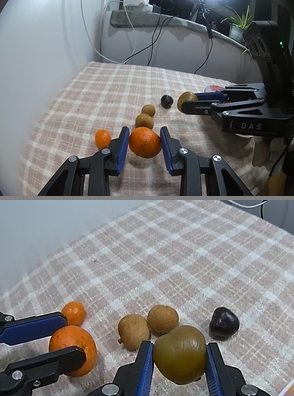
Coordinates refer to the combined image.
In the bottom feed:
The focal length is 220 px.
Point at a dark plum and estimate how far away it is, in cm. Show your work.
Pixel: (223, 322)
Opposite edges: (211, 320), (238, 330)
Span in pixels = √((238 - 211)² + (330 - 320)²) = 29 px
Physical span ≈ 2.4 cm
Distance from the camera = focal length × physical span / span in pixels = 220 × 2.4 / 29 = 18.2 cm
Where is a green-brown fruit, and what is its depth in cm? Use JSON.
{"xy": [180, 353], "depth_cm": 11.0}
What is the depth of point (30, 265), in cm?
28.1
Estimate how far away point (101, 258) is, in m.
0.271
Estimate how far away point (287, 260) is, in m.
0.231
